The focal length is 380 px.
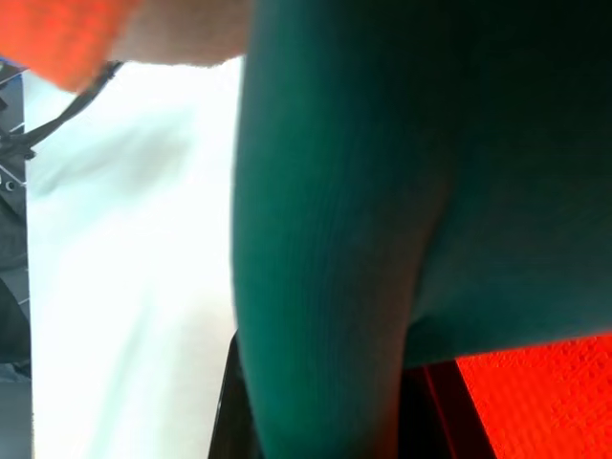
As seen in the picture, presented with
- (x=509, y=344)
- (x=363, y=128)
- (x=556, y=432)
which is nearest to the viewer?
(x=363, y=128)

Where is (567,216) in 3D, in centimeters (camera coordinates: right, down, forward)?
(4.0, -0.2, 5.6)

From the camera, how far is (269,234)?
0.164 ft

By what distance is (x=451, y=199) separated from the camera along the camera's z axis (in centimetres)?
5.5

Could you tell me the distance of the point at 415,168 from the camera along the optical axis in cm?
4.9

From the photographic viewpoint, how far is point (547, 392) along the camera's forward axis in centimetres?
15.6

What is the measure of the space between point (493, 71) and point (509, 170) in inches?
0.54

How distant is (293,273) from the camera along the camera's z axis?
4.9 cm

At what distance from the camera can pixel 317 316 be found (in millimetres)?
50

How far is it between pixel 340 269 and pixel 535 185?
32 mm

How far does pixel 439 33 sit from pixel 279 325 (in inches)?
1.69

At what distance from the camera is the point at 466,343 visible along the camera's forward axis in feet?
0.217

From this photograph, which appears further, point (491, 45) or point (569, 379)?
point (569, 379)

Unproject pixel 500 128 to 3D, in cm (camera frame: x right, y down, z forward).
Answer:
(2.8, -1.4, 5.2)

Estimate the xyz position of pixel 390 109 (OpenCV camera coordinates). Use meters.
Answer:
(0.011, -0.015, 0.047)

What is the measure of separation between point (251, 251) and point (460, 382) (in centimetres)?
4.2

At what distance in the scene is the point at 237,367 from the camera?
6.4 cm

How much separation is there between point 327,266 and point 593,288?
47 mm

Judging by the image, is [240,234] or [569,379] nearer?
[240,234]

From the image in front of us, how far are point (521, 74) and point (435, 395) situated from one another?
49 mm

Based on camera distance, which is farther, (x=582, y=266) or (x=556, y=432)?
(x=556, y=432)

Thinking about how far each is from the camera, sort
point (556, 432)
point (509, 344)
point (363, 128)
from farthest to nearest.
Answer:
point (556, 432) → point (509, 344) → point (363, 128)

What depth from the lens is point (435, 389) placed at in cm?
6.1
